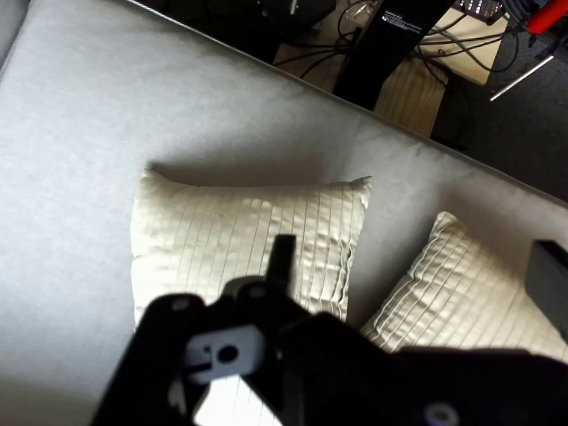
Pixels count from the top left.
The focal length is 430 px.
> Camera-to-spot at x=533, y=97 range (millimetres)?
Around 1245 millimeters
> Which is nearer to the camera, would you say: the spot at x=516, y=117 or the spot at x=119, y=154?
The spot at x=119, y=154
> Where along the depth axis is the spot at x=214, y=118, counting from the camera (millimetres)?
Around 598 millimeters
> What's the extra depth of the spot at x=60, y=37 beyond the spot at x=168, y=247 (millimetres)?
Around 117 millimeters
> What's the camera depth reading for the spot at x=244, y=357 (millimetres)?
Around 118 millimeters
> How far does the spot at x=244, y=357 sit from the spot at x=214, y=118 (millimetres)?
Around 514 millimeters
